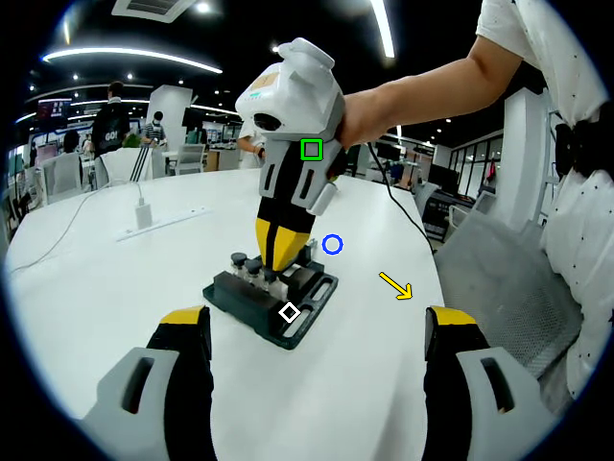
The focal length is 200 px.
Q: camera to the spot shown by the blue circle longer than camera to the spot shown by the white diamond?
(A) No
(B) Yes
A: (B) Yes
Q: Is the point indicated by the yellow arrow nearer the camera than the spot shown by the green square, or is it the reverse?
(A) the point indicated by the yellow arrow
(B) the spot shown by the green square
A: (B) the spot shown by the green square
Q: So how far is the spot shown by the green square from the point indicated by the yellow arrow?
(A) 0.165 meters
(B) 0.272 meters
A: (B) 0.272 meters
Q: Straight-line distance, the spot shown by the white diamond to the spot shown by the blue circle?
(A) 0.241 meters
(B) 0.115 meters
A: (A) 0.241 meters
